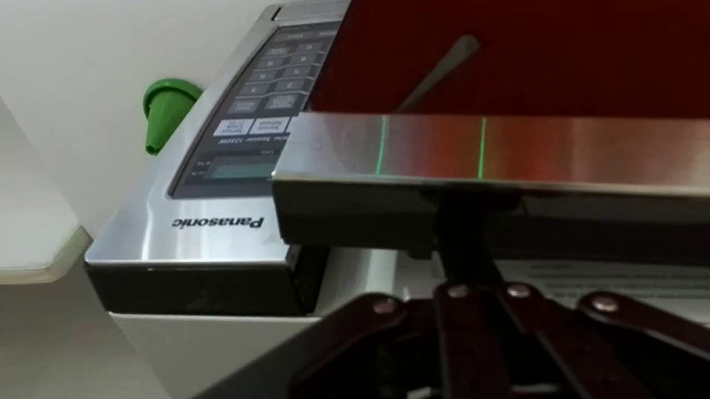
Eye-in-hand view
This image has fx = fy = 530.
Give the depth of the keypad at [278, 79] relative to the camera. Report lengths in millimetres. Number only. 316
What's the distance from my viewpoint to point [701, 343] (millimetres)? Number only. 104
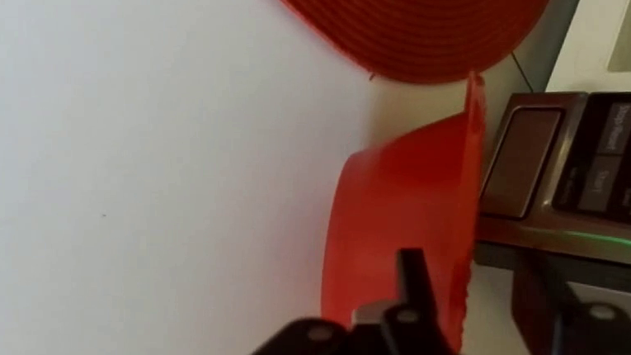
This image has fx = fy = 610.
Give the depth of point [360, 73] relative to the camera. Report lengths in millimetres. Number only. 271
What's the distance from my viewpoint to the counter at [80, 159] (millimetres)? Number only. 191
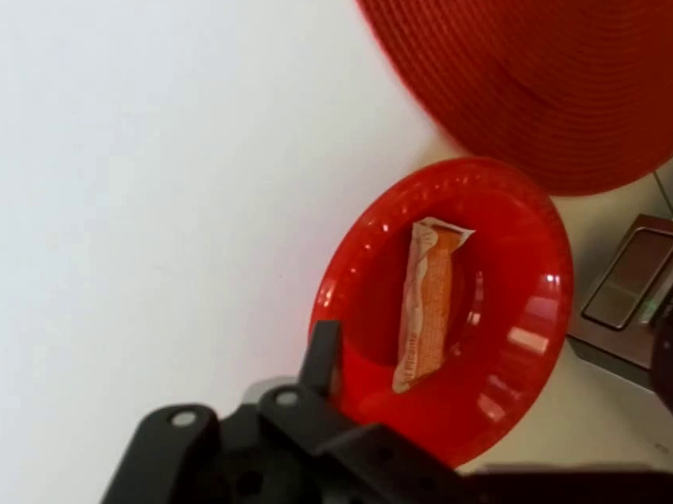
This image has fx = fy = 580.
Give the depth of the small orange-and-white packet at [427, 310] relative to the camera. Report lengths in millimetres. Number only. 284
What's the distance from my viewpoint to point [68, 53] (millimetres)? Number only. 203
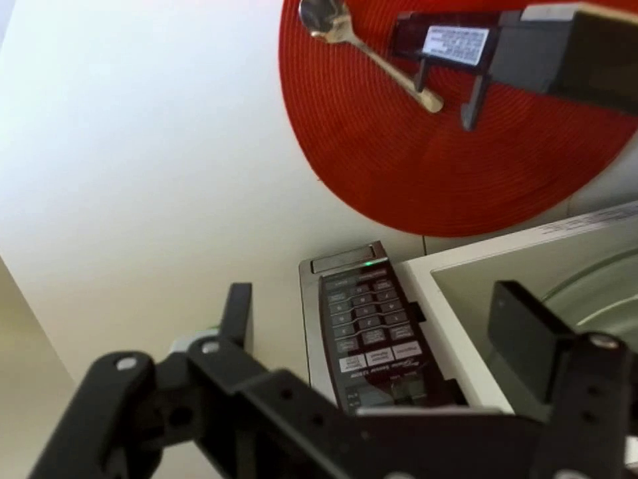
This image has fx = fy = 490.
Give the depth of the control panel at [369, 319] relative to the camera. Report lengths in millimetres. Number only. 396
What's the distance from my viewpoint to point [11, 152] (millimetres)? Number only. 466
